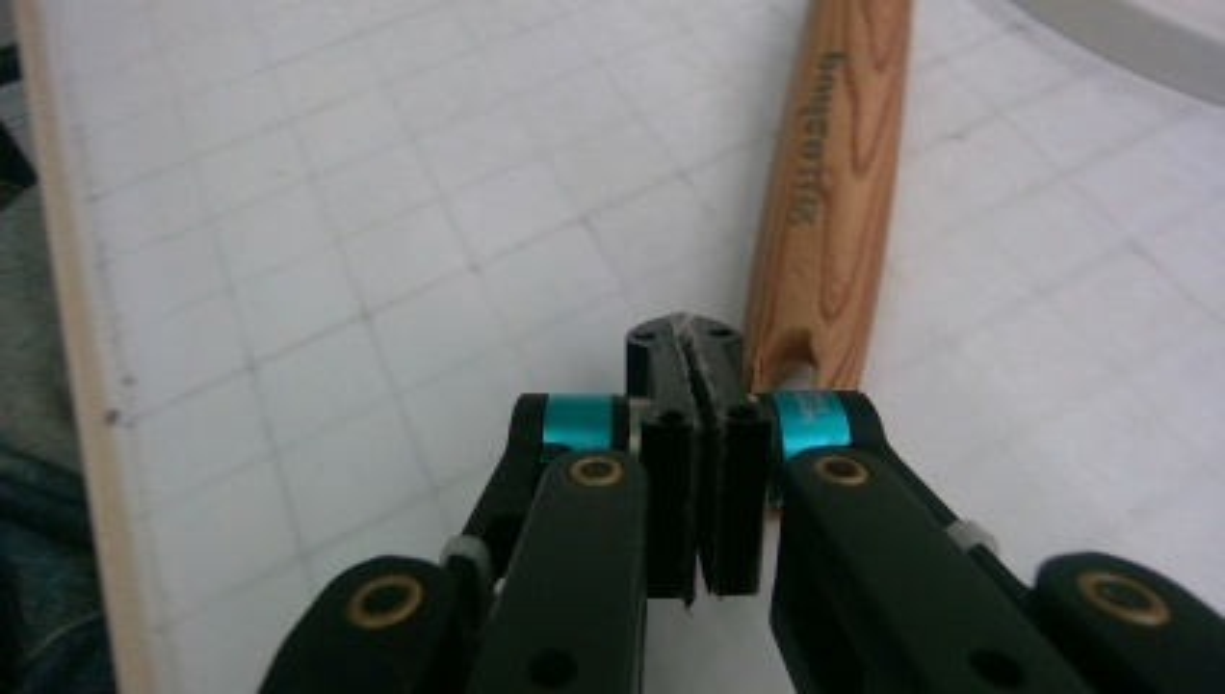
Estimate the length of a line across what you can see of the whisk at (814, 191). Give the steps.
True span ≈ 2.3 cm
Edges: (769, 184), (892, 205)
Span in the image = √((892 - 769)² + (205 - 184)²) = 125 px
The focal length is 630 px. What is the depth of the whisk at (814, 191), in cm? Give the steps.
Depth = focal length · true span / span in the image = 630 · 2.3 / 125 = 11.6 cm
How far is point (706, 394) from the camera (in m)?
0.077
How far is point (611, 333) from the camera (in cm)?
12.1
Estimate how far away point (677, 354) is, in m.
0.084
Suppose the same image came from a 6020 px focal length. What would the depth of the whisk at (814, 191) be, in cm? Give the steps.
Depth = focal length · true span / span in the image = 6020 · 2.3 / 125 = 110.8 cm
